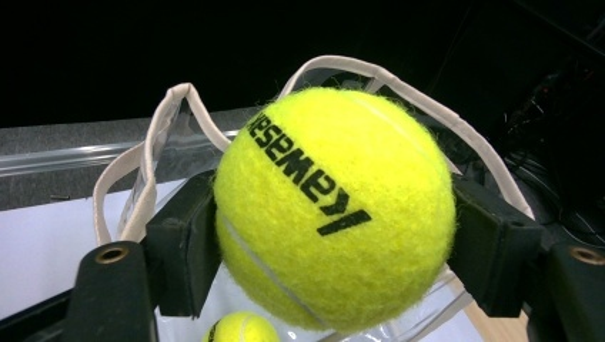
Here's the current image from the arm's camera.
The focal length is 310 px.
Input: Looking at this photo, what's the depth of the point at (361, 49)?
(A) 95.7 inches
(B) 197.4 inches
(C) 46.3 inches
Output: (C)
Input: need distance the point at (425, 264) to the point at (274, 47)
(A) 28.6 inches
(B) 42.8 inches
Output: (B)
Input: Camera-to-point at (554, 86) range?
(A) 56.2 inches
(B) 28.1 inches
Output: (A)
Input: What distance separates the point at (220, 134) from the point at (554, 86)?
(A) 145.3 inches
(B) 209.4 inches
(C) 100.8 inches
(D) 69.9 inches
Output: (D)
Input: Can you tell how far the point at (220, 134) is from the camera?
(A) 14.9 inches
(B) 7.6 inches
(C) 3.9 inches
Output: (B)
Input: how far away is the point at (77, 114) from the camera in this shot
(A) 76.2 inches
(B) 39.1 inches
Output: (B)
